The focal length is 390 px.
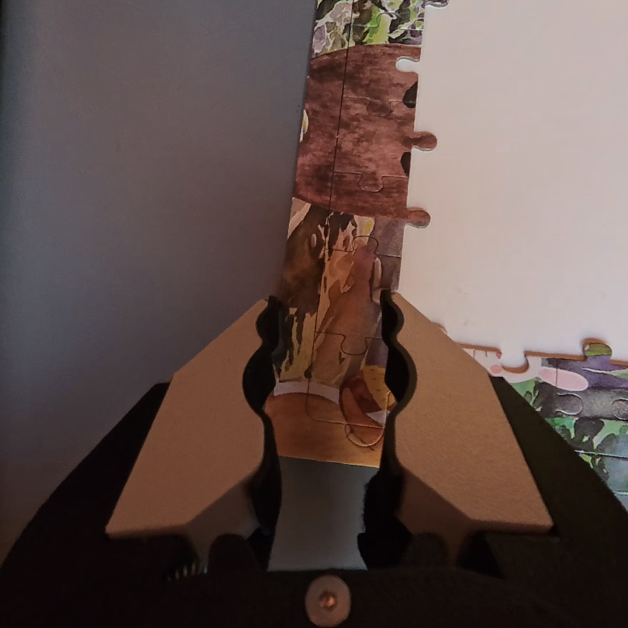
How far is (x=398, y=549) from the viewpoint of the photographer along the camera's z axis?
134 millimetres

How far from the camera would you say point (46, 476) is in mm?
151

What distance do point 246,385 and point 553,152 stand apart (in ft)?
0.514

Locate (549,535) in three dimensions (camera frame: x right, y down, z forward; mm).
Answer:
(38, 36, 57)

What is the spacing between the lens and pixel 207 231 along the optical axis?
16.5 cm

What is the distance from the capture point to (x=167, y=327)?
0.520 feet

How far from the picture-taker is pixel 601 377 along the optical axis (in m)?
0.140

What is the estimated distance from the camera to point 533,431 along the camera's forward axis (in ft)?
0.249

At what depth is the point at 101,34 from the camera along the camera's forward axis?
186 mm

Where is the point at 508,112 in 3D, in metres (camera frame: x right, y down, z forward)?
(0.082, -0.083, 0.163)

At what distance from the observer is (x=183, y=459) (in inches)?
2.90

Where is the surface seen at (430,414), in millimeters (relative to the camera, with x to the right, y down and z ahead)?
(26, 22, 81)

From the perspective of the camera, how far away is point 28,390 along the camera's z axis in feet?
0.520

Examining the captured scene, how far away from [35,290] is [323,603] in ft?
0.557
